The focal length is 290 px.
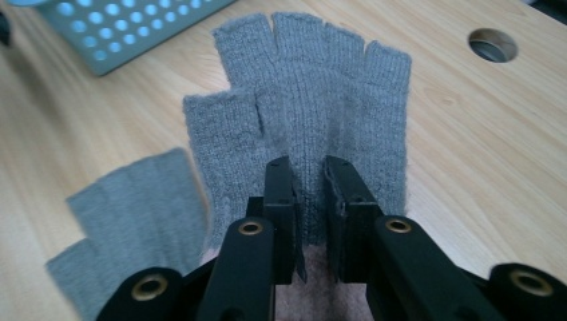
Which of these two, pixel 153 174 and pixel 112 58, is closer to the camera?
pixel 153 174

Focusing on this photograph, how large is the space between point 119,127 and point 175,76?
2.76 inches

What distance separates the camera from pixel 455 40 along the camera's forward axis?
302 mm

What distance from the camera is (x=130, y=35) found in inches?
10.42

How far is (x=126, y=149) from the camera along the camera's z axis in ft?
0.80

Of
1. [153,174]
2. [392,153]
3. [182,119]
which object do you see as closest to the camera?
[392,153]

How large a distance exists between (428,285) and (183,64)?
0.944 feet

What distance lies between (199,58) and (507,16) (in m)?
0.34

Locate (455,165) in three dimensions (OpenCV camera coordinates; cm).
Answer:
(14.5, 0.3, 24.1)

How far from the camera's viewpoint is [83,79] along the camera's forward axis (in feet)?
0.90

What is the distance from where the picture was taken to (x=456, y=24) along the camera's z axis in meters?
0.31

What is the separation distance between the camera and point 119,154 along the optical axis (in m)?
0.24

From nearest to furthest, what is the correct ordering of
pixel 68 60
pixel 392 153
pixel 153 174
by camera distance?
pixel 392 153, pixel 153 174, pixel 68 60

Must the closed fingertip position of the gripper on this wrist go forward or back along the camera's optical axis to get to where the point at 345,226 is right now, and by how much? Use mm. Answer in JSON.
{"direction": "back", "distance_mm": 37}

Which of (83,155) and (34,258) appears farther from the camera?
(83,155)

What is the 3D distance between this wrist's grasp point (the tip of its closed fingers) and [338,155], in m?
0.02

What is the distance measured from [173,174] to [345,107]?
164 millimetres

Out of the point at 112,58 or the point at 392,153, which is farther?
the point at 112,58

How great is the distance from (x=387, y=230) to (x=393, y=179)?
2.34 inches

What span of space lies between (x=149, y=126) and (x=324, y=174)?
0.21 meters

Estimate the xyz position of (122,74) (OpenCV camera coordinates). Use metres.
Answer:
(-0.154, -0.084, 0.278)

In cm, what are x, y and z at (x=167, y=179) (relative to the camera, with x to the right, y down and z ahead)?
(-9.1, 1.5, 23.1)

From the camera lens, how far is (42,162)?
23.7 cm

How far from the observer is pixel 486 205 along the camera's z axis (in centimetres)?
22.7

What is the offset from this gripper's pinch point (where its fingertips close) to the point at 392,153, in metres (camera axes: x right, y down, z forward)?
(0.039, -0.012, 0.013)

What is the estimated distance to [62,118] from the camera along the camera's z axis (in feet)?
0.84

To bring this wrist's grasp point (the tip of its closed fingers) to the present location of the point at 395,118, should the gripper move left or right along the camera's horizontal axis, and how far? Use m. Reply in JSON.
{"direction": "right", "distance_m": 0.042}
